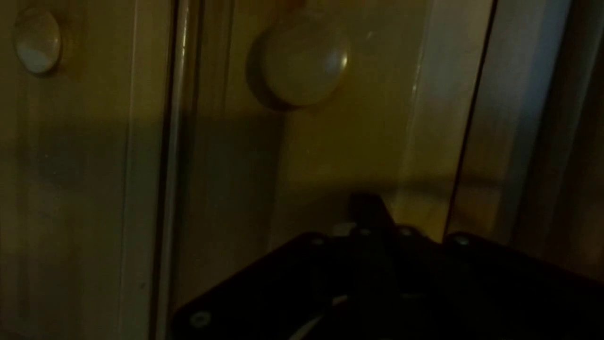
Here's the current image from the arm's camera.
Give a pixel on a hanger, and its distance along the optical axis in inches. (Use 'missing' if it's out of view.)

missing

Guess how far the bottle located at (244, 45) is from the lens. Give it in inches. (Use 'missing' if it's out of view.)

missing

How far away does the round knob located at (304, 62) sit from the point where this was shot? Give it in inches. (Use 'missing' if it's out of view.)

6.1 inches

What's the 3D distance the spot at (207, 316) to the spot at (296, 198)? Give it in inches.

3.7 inches

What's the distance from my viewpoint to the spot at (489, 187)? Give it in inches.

6.5 inches

